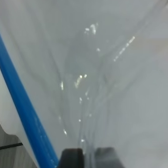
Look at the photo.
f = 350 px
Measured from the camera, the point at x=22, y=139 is 51.4 cm away.
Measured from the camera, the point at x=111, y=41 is 33.7 cm away.
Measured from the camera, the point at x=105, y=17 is 34.7 cm away.
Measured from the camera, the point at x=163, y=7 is 29.1 cm away.
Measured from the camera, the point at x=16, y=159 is 274.8 cm away.
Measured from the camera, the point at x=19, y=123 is 51.8 cm away.
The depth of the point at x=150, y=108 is 29.6 cm.
